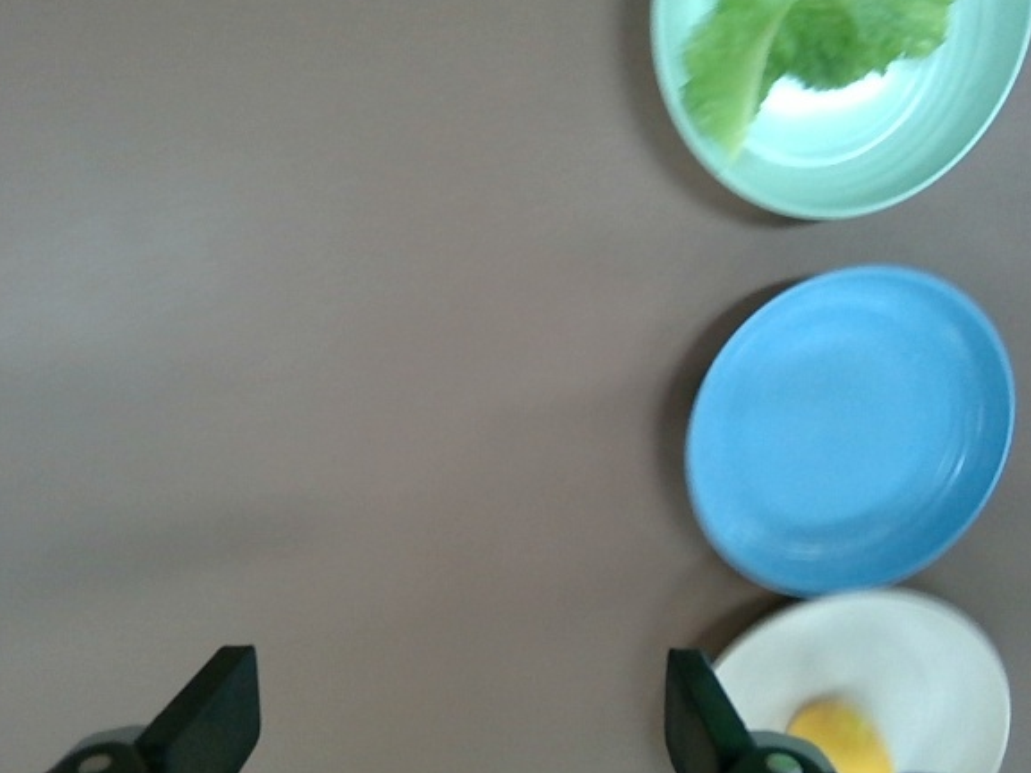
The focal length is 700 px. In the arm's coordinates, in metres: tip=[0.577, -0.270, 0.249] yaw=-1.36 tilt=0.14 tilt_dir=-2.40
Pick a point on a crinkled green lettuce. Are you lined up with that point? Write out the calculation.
Crinkled green lettuce: at (824, 36)
Spot straight below the gripper: (456, 440)
Offset right in the image ~ 0.195 m
Offset up in the image ~ 0.215 m
Image right, in the arm's axes = (cos(yaw), sin(yaw)) = (cos(-1.36), sin(-1.36)) = (0.209, -0.978)
Image up, in the arm's axes = (-sin(yaw), cos(yaw)) = (0.978, 0.209)
Move = offset right * image right + offset up * image up = 0.195 * (0.209, -0.978) + 0.215 * (0.978, 0.209) = (0.251, -0.146) m
Target = tip + move = (0.577, -0.270) + (0.251, -0.146) = (0.828, -0.416) m
Distance to move = sqrt(0.251**2 + (-0.146)**2) = 0.290 m
Lined up (within 0.02 m)? 0.290 >= 0.02, so no
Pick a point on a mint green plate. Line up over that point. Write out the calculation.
Mint green plate: at (847, 152)
Spot straight below the gripper: (456, 440)
Offset right in the image ~ 0.218 m
Offset up in the image ~ 0.159 m
Image right, in the arm's axes = (cos(yaw), sin(yaw)) = (cos(-1.36), sin(-1.36)) = (0.209, -0.978)
Image up, in the arm's axes = (-sin(yaw), cos(yaw)) = (0.978, 0.209)
Move = offset right * image right + offset up * image up = 0.218 * (0.209, -0.978) + 0.159 * (0.978, 0.209) = (0.201, -0.180) m
Target = tip + move = (0.577, -0.270) + (0.201, -0.180) = (0.778, -0.450) m
Distance to move = sqrt(0.201**2 + (-0.180)**2) = 0.270 m
Lined up to begin with (within 0.02 m)? 0.270 >= 0.02, so no
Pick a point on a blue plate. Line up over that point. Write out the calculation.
Blue plate: at (847, 442)
Spot straight below the gripper: (456, 440)
Offset right in the image ~ 0.238 m
Offset up in the image ~ -0.007 m
Image right, in the arm's axes = (cos(yaw), sin(yaw)) = (cos(-1.36), sin(-1.36)) = (0.209, -0.978)
Image up, in the arm's axes = (-sin(yaw), cos(yaw)) = (0.978, 0.209)
Move = offset right * image right + offset up * image up = 0.238 * (0.209, -0.978) + (-0.007) * (0.978, 0.209) = (0.043, -0.234) m
Target = tip + move = (0.577, -0.270) + (0.043, -0.234) = (0.620, -0.504) m
Distance to move = sqrt(0.043**2 + (-0.234)**2) = 0.238 m
Lined up to begin with (within 0.02 m)? 0.238 >= 0.02, so no
